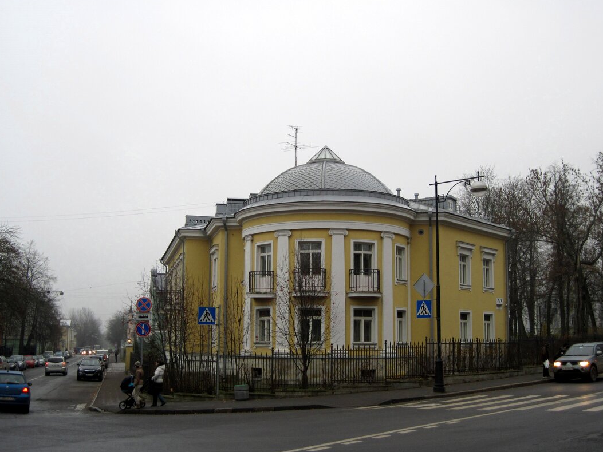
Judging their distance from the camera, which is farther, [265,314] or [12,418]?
[265,314]

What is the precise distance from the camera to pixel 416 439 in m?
12.4

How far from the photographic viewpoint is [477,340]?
2972 centimetres

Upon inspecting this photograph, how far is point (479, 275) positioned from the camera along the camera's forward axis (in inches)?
1438

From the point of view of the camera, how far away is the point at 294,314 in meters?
27.8

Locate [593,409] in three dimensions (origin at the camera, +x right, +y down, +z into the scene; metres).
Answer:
(7.52, 4.72, 16.78)

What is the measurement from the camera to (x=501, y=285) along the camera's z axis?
38.6 m

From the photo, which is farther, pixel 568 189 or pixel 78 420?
pixel 568 189

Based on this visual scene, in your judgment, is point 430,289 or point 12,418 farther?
point 430,289

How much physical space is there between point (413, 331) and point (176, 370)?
12.5 metres

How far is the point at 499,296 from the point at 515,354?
7589mm

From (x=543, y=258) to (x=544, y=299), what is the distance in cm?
692

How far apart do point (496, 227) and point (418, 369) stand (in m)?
14.5

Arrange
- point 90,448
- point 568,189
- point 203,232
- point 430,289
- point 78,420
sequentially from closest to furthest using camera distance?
point 90,448
point 78,420
point 430,289
point 203,232
point 568,189

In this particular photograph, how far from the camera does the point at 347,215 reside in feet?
97.4

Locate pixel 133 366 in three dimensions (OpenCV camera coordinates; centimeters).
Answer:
(-1139, 955, 4430)

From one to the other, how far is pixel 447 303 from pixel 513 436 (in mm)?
21548

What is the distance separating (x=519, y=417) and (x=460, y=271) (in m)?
20.3

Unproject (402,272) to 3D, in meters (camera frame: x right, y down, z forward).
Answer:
(4.94, 2.28, 31.80)

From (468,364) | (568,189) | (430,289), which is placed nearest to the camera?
(430,289)

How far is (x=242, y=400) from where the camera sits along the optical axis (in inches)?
876

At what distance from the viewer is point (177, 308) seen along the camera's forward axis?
27929 mm

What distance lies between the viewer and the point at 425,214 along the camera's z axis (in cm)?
3259
